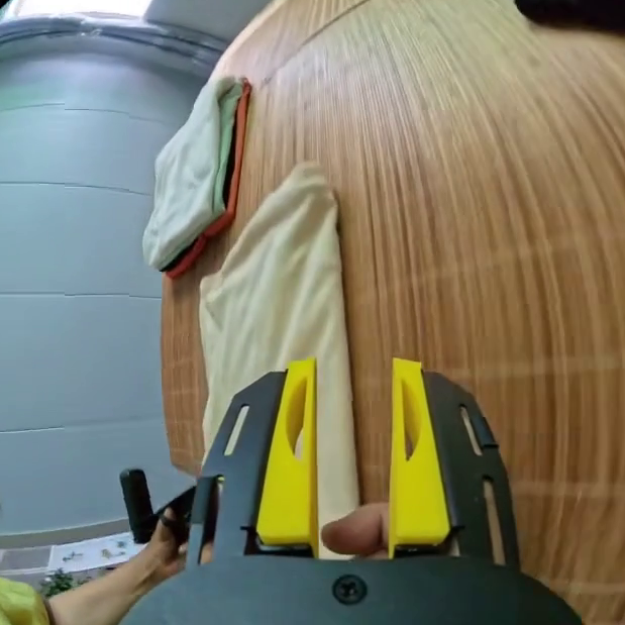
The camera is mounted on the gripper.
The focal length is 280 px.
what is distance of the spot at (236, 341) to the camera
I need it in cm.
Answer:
44.0 cm.
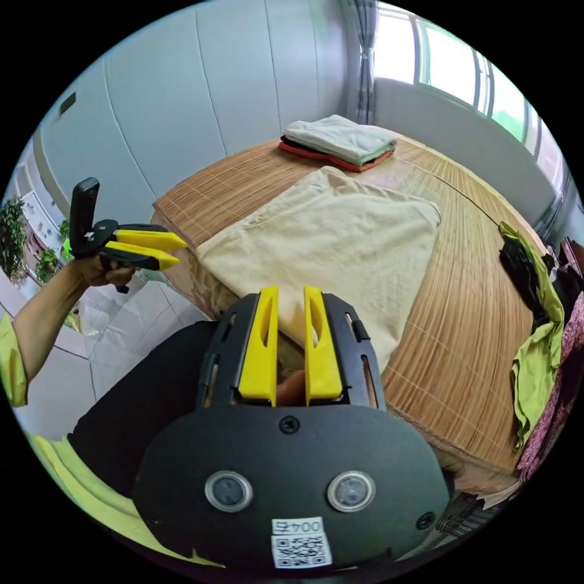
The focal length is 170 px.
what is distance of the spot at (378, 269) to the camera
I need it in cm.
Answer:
27.0 cm.
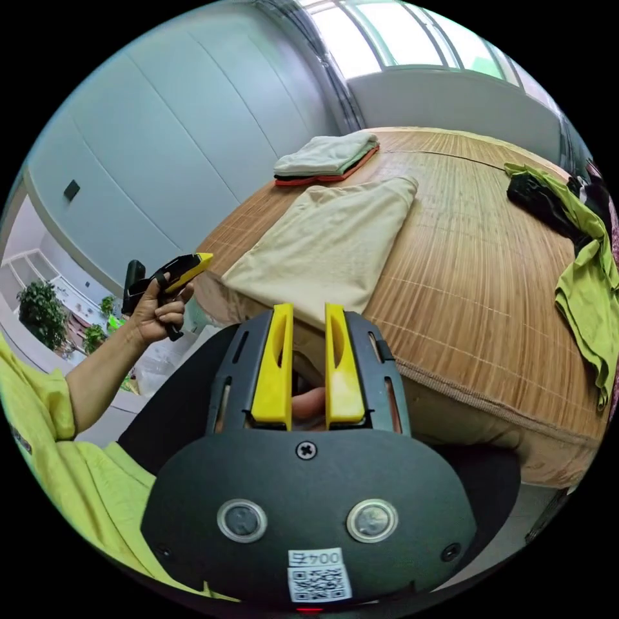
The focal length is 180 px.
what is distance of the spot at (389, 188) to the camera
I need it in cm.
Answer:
36.6 cm.
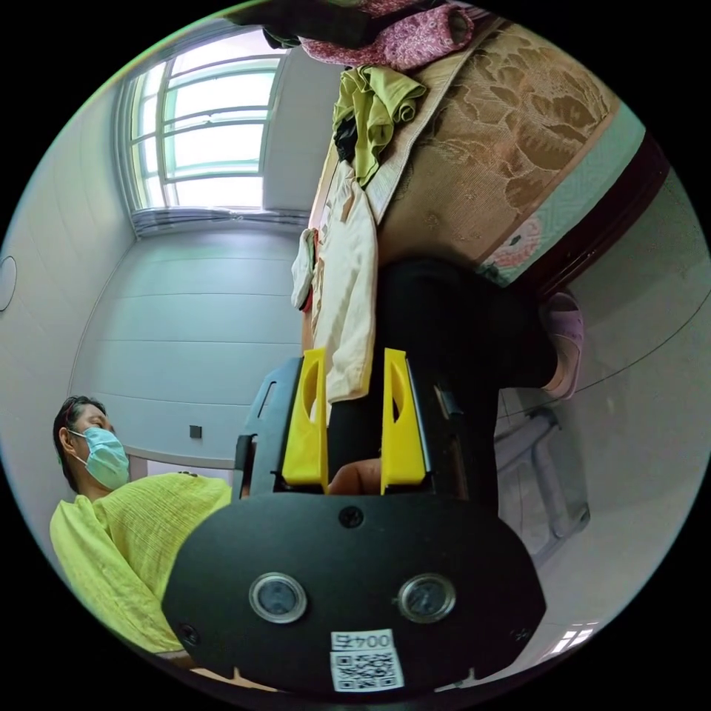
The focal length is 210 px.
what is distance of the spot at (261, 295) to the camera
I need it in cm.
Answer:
239.3 cm.
